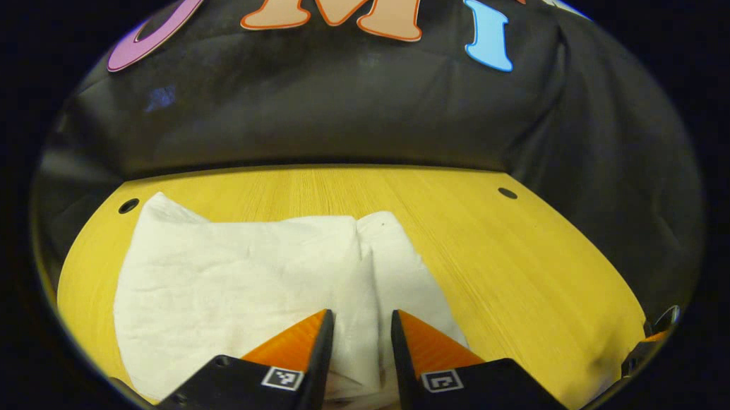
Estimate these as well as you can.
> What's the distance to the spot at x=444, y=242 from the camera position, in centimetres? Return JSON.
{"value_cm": 30}
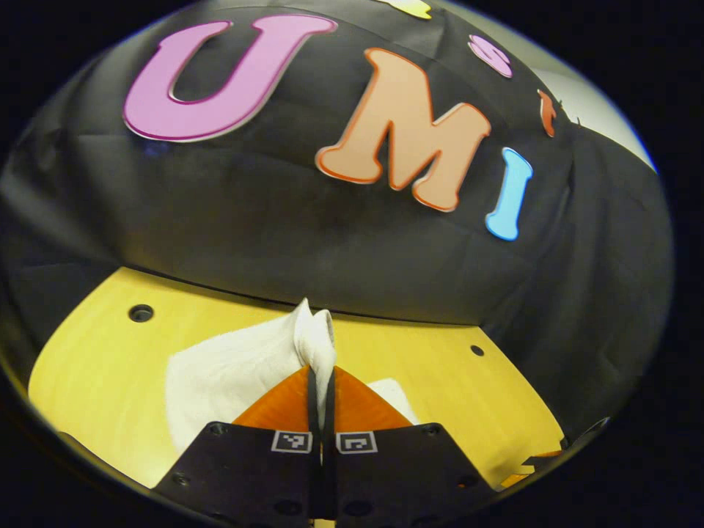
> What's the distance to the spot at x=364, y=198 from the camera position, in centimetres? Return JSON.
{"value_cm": 37}
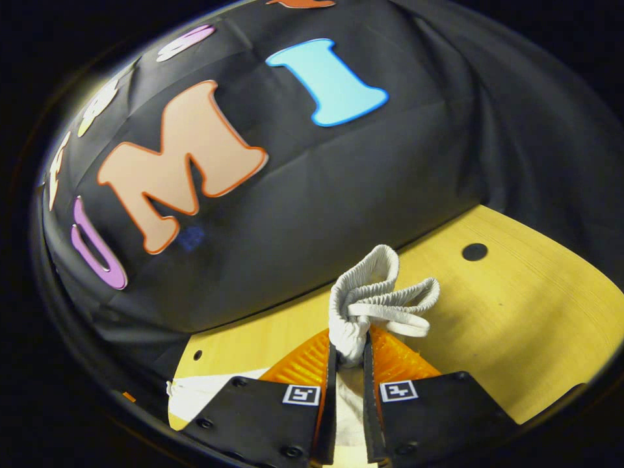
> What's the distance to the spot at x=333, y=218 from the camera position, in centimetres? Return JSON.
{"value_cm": 36}
